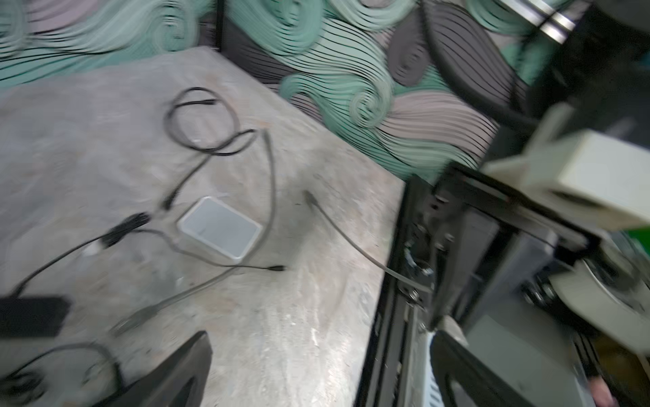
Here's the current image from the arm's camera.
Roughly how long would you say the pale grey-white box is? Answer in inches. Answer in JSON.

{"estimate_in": 4.4}

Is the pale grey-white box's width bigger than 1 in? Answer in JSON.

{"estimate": true}

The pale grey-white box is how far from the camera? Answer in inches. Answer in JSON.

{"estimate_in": 13.9}

